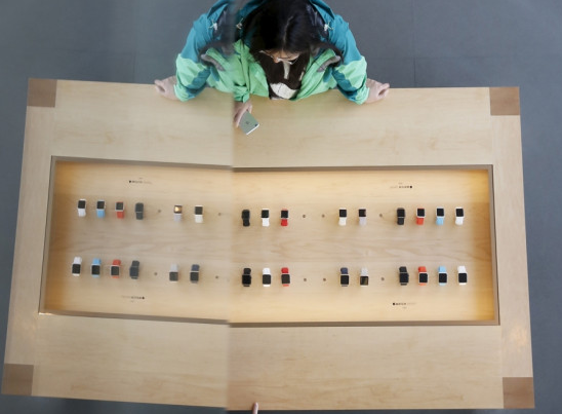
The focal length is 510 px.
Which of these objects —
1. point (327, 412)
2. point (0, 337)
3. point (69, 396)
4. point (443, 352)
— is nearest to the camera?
point (0, 337)

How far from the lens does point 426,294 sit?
6.89 feet

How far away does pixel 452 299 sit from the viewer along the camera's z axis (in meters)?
2.10

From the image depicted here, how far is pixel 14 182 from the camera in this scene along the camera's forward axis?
0.37m

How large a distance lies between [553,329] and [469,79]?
1.40 m

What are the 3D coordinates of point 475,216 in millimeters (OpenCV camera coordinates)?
(805, 40, 2148)

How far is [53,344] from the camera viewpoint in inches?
21.7

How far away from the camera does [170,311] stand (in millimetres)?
727

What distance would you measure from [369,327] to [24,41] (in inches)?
69.7

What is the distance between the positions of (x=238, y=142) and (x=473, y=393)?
4.34ft

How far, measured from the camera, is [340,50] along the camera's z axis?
1705mm

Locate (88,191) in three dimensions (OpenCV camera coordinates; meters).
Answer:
(-0.24, -0.02, 0.63)

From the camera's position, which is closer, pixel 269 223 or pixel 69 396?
pixel 69 396

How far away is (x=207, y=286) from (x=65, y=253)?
26cm

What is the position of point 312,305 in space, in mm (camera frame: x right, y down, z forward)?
(127, 404, 2081)

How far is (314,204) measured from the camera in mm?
2126

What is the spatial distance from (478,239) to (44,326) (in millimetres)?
1919

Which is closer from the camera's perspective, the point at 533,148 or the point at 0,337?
the point at 0,337

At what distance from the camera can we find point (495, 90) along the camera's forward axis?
2074 mm

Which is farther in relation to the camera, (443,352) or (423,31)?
(423,31)

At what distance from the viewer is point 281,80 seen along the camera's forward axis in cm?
171

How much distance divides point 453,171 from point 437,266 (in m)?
0.40

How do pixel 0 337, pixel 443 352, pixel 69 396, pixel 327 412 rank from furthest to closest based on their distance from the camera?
1. pixel 327 412
2. pixel 443 352
3. pixel 69 396
4. pixel 0 337
